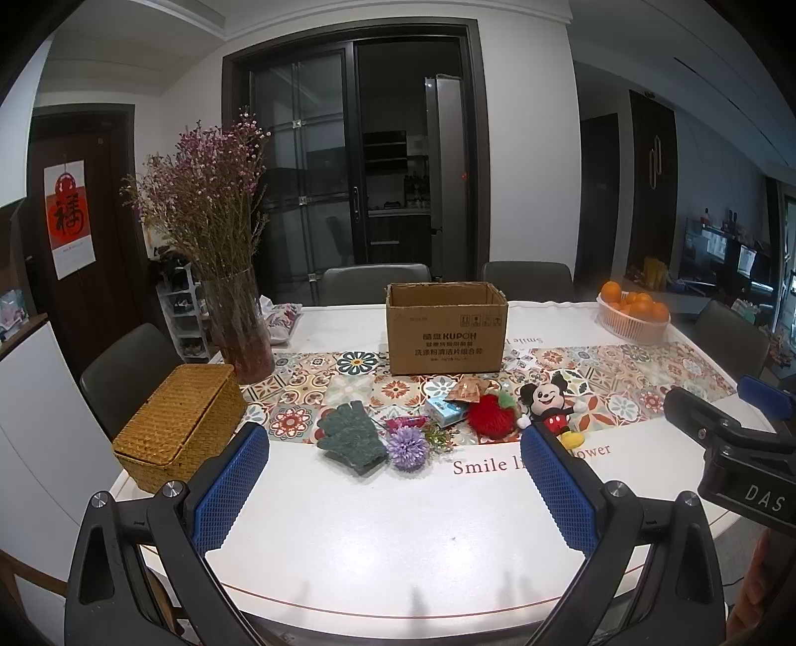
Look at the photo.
Pushed sideways the short way to the frame's border, which border does the woven lidded basket at x=178, y=427 hit, right or left? -> left
In the horizontal range covered by the Mickey Mouse plush and the green knitted glove, is the Mickey Mouse plush at the right or left end? -> right
If this photo were mirrored by mistake, on which side of the red plush fruit at x=492, y=415 would the green knitted glove appear, left or right? -> right
Viewing this image upside down (turned, not mirrored), which side of the Mickey Mouse plush is the purple flower at x=408, y=447 on, right or left? -> right
Is the woven lidded basket at x=178, y=427's pixel x-coordinate less than half the image width? -> yes
